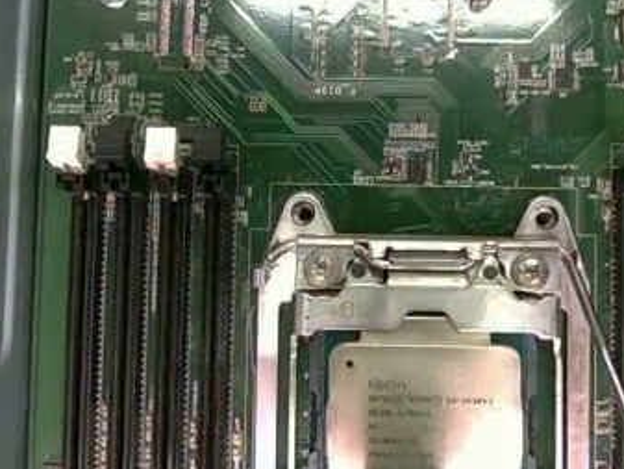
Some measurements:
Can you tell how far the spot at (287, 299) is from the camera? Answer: 16.8 cm
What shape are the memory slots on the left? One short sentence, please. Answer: They are long, narrow and straight.
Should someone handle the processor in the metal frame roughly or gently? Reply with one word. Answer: Gently
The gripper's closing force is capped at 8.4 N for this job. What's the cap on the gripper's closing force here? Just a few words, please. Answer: 8.4 N
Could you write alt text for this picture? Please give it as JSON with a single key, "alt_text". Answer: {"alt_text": "Close-up of a green circuit board with a processor held in a metal socket frame beside a row of memory slots."}
